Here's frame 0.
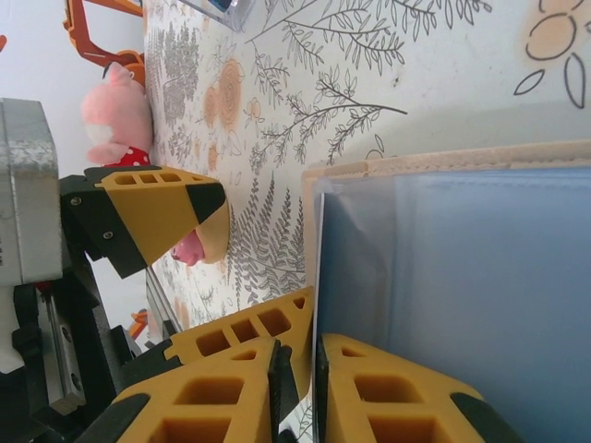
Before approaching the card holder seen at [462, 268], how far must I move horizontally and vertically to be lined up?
right by 43 mm and up by 19 mm
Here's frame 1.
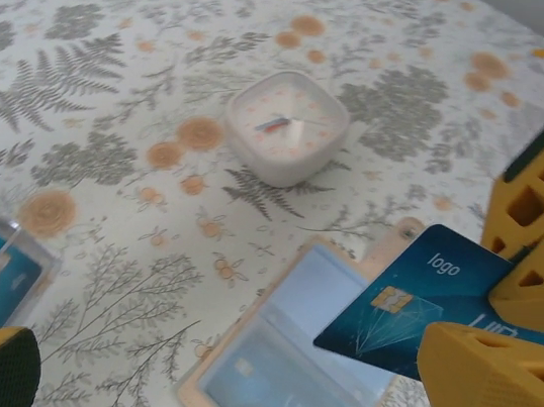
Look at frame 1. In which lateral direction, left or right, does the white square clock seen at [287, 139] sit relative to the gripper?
right
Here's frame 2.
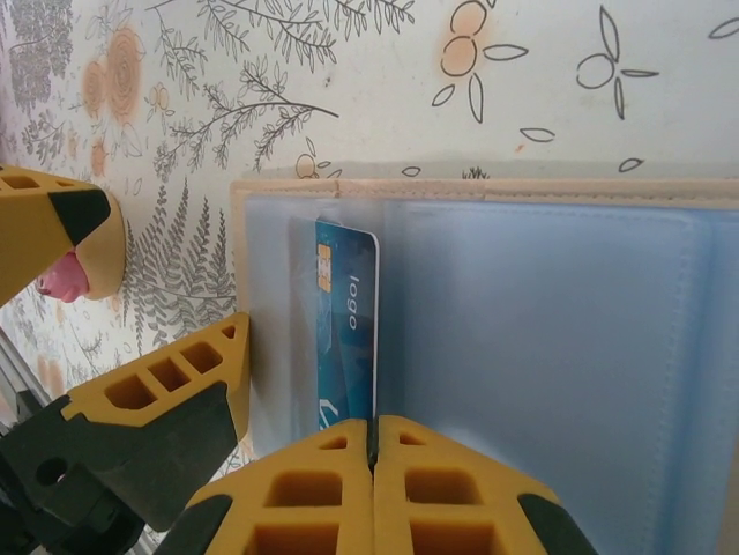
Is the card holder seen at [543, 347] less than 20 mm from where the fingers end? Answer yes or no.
no
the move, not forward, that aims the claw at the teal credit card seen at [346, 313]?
left by 6 mm and up by 18 mm
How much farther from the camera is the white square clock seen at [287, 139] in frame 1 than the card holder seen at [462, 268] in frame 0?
236 mm
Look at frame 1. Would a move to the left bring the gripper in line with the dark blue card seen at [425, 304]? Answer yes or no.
no
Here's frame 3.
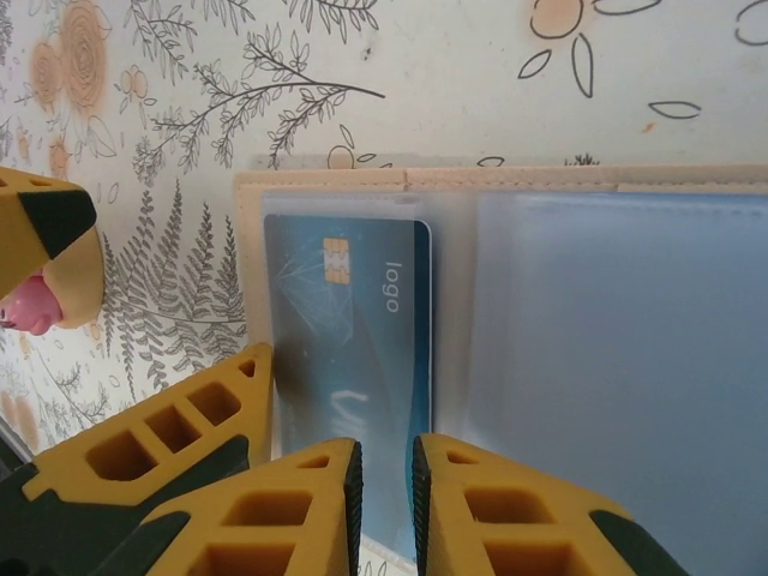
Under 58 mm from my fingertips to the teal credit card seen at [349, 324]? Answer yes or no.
yes
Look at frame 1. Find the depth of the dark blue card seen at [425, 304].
121 mm
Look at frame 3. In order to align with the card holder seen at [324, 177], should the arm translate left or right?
left
